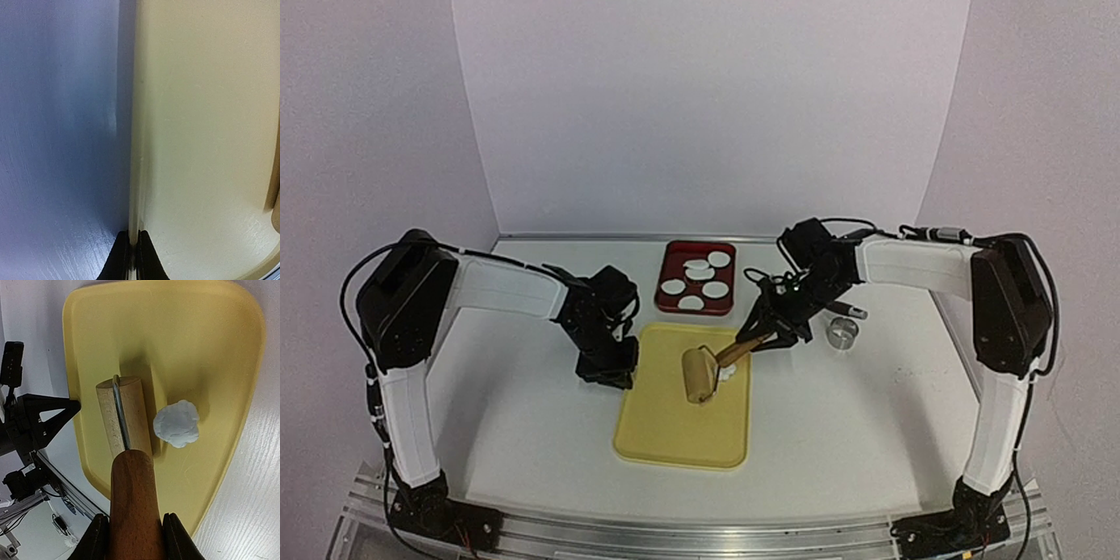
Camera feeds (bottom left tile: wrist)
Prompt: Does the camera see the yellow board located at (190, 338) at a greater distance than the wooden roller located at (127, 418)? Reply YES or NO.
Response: NO

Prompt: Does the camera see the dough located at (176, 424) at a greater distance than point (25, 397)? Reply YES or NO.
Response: NO

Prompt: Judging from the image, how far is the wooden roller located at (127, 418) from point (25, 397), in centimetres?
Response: 15

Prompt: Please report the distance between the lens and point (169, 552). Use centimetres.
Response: 7

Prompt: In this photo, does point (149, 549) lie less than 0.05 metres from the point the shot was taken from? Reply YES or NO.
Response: NO

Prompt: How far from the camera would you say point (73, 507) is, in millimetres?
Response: 539

